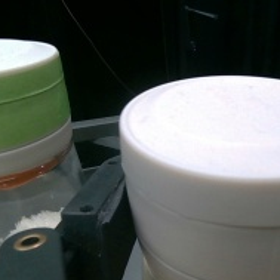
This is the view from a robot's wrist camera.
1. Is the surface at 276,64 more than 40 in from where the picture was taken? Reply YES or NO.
YES.
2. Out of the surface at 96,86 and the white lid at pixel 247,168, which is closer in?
The white lid at pixel 247,168.
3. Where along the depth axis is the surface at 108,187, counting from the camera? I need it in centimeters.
7.9 cm.
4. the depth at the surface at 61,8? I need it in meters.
1.217 m.
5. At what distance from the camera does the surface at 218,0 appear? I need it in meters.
1.714 m.
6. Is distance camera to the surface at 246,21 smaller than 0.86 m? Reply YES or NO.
NO.
